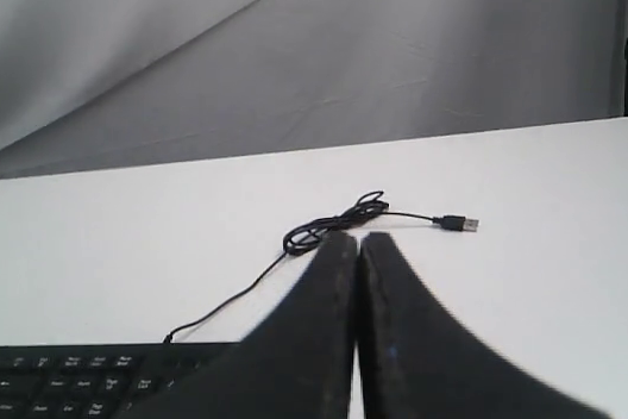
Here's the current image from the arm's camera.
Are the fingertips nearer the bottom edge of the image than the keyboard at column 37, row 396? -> no
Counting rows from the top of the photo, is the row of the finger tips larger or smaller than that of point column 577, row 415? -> smaller
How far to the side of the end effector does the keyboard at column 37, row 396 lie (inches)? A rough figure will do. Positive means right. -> -8
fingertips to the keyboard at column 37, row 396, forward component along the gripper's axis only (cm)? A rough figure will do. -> 20
